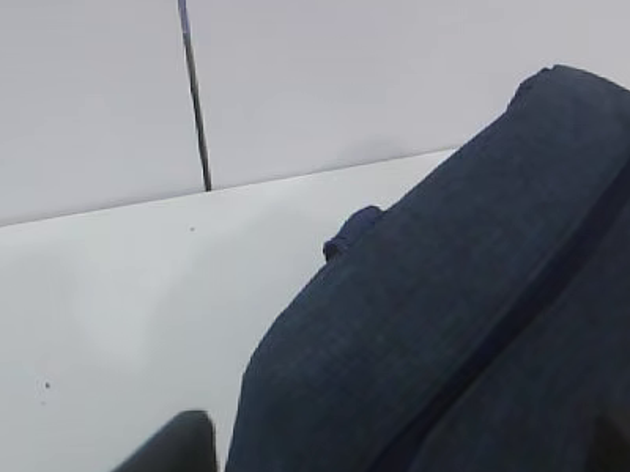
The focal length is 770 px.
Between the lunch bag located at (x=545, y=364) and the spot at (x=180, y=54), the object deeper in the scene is the spot at (x=180, y=54).
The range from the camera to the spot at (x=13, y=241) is four hundred fifteen millimetres.
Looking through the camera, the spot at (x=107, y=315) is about three hundred eighty-eight millimetres away.
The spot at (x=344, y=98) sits four hundred thirty-six millimetres from the camera.
